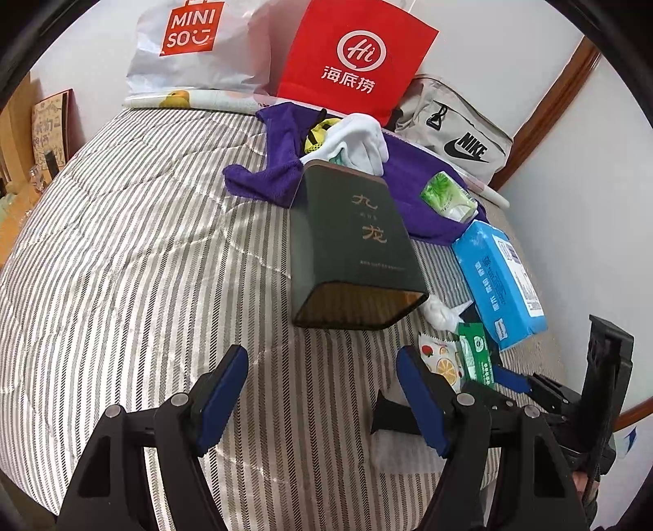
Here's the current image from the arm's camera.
depth from camera for the spot at pixel (240, 436)
Report lengths in centimetres. Leave out the unit.
12.4
Which one's further back, the spot at pixel (492, 338) or the spot at pixel (272, 490)?
spot at pixel (492, 338)
Depth reading at the spot at pixel (236, 221) (centimetres)? Leave out the unit.
20.6
9 cm — is the spot at pixel (266, 338) closer than that to the camera? Reply YES or NO.
NO
Compute the depth of the spot at pixel (286, 341) in camera coordinates. Report lengths in centimetres. Leave out the unit.
16.7
